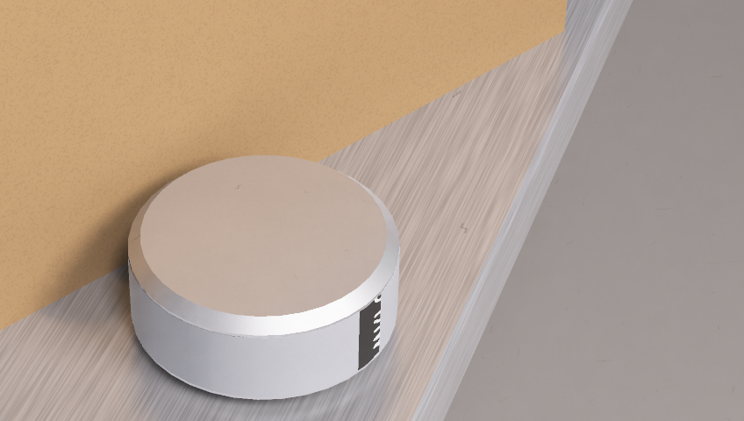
Input: Tell me the width of the can at pixel (263, 277) in the real world.
a: 8.3 cm
b: 5.2 cm
Output: a
